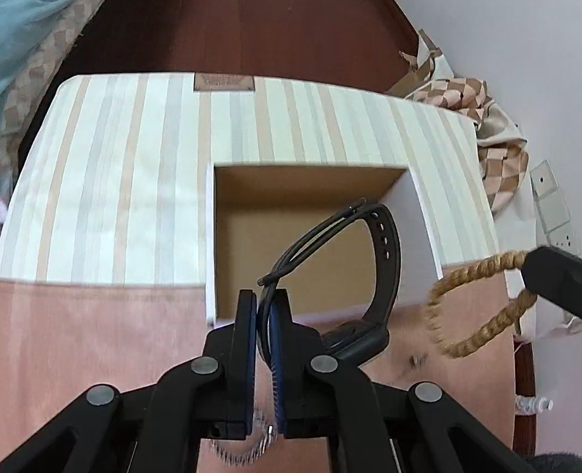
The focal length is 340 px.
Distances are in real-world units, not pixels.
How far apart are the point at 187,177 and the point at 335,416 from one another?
11.37 inches

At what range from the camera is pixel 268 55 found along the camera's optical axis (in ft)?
3.387

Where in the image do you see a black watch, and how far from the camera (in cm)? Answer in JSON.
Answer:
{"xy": [383, 256], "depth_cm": 13.6}

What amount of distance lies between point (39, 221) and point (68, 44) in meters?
0.365

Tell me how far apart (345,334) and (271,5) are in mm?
1447

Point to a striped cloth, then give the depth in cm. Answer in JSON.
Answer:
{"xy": [126, 179], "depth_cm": 30.1}

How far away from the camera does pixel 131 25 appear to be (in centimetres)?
98.5

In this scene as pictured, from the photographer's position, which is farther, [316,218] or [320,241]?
[316,218]

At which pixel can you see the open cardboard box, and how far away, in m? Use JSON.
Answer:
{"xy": [312, 190], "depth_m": 0.299}

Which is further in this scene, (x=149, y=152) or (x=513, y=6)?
(x=513, y=6)

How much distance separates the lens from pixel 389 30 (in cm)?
125.6

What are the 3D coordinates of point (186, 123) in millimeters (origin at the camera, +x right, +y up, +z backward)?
(-113, 122, -338)

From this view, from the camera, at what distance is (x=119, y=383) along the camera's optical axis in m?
0.234

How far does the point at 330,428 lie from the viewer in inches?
2.75

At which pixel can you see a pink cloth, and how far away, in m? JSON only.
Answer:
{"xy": [93, 332], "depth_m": 0.244}

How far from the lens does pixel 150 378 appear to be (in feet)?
0.795

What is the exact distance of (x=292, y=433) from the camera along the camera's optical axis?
0.070 metres

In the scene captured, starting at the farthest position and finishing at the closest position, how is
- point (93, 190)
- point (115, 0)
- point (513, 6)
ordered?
point (115, 0) → point (513, 6) → point (93, 190)

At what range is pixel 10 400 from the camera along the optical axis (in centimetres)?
19.7

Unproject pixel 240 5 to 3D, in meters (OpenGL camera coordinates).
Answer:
(-0.187, 0.947, -1.133)

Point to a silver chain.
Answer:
(241, 447)

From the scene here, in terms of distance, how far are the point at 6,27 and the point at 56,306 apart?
34.4 centimetres
